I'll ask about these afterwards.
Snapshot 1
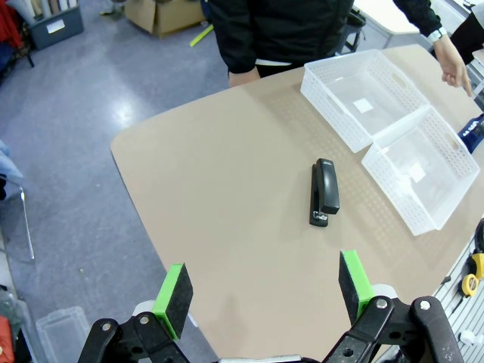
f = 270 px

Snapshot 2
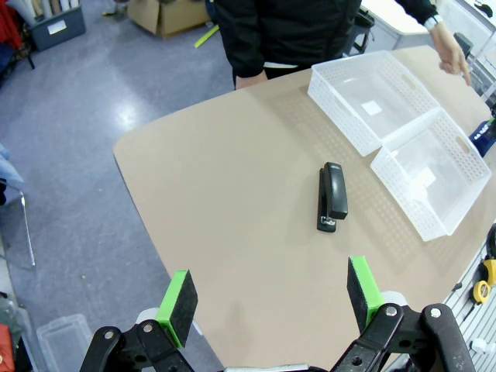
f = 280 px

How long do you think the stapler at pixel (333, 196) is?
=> 119 mm
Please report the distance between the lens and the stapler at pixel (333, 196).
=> 427 mm
